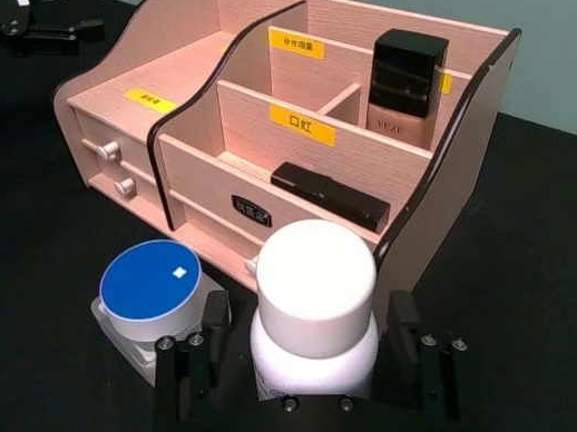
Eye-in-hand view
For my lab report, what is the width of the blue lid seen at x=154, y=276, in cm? approximately 5.2cm
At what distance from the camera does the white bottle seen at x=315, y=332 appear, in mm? approximately 120mm
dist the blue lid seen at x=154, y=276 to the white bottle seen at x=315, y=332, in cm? approximately 14.0cm
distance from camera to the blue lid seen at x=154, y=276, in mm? approximately 234mm
